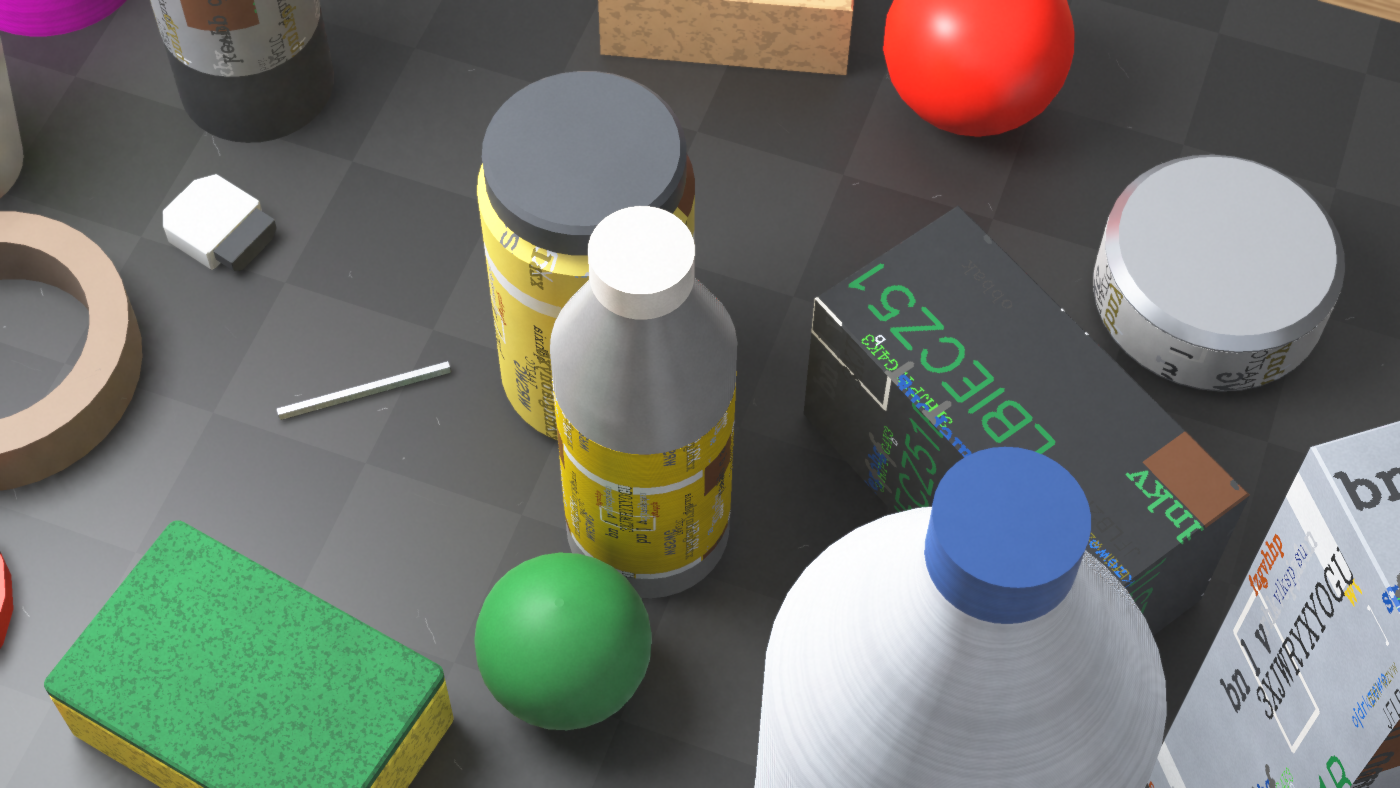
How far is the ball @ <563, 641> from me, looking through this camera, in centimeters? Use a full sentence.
In camera coordinates, the ball @ <563, 641> has a depth of 68.4 cm.
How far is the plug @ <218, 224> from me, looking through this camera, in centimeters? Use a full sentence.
In camera coordinates, the plug @ <218, 224> has a depth of 81.5 cm.
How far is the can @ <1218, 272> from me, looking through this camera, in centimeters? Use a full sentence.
In camera coordinates, the can @ <1218, 272> has a depth of 78.0 cm.
